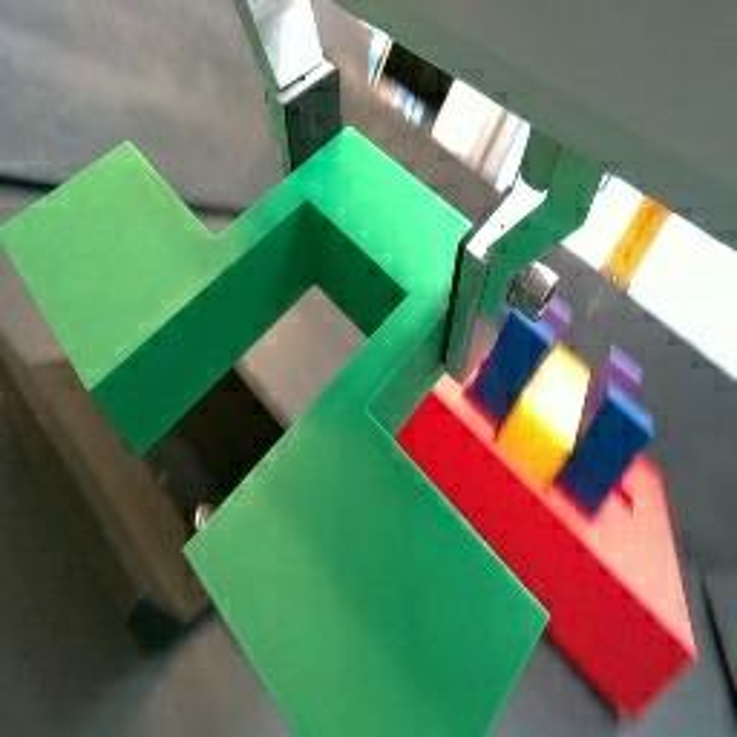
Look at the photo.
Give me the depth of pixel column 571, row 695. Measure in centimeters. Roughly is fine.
The camera is 26 centimetres from pixel column 571, row 695.
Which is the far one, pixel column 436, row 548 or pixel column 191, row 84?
Farther: pixel column 191, row 84
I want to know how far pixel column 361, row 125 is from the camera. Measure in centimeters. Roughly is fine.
It's roughly 64 centimetres from the lens.
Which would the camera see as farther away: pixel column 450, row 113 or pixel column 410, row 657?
Pixel column 450, row 113 lies farther out.
